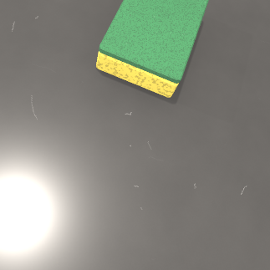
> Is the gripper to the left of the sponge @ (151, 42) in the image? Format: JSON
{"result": true}
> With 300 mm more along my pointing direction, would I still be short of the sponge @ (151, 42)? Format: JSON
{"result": false}
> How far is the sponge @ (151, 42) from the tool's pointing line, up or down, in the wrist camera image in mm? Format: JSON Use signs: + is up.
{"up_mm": 57}
